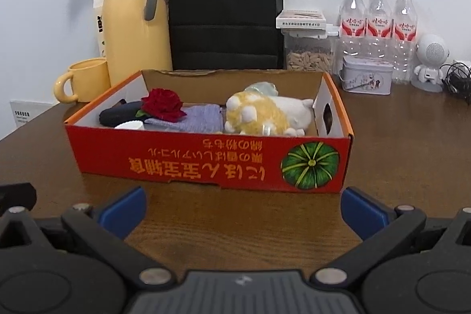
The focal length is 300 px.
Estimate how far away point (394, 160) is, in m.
0.36
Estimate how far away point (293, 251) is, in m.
0.24
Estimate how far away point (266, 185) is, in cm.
31.2
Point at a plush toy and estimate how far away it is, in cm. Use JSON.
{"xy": [251, 113], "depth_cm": 32.5}
